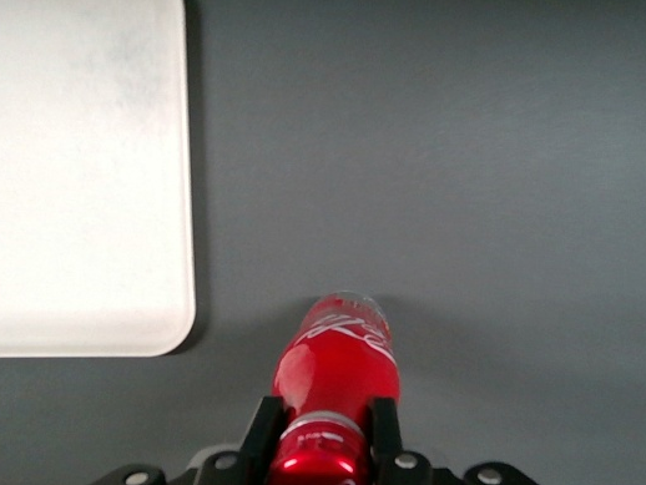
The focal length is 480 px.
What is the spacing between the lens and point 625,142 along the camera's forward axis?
1.060ft

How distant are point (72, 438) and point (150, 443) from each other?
2.21 inches

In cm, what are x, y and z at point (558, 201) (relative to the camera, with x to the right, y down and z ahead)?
(16.4, -2.9, 32.8)

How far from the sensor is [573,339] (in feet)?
1.086

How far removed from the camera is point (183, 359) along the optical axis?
345mm

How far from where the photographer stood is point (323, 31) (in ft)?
1.085

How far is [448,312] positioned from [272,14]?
23.8 centimetres

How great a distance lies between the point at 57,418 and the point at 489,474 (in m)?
0.348

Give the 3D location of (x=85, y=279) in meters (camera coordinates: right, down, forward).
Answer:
(-0.167, 0.027, 0.346)

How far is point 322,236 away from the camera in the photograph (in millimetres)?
337

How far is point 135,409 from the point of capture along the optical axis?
1.142 ft

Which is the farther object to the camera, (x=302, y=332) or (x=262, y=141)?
(x=262, y=141)

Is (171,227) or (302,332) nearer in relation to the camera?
(302,332)

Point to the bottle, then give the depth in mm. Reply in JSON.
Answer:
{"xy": [332, 358], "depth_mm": 165}

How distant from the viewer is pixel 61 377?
349 millimetres

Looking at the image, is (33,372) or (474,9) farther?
(33,372)

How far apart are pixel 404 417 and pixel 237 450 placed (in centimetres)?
24.9

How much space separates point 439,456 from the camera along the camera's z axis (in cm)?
33.9
